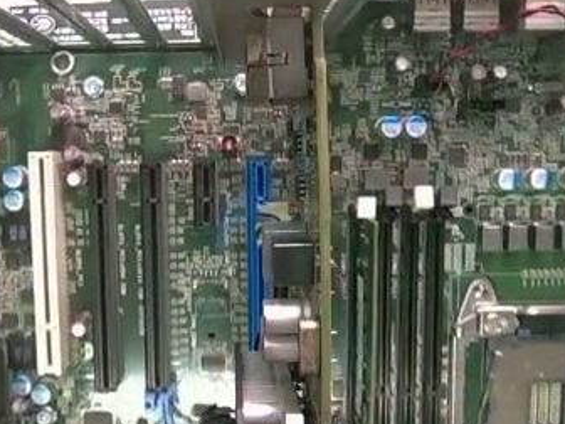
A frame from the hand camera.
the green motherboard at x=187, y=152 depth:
257 mm
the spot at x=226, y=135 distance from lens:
257 mm
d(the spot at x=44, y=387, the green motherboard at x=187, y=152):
108 mm
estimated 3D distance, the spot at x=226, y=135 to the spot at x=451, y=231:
96 mm
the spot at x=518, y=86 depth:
264 mm
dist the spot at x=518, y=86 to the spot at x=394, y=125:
53 mm
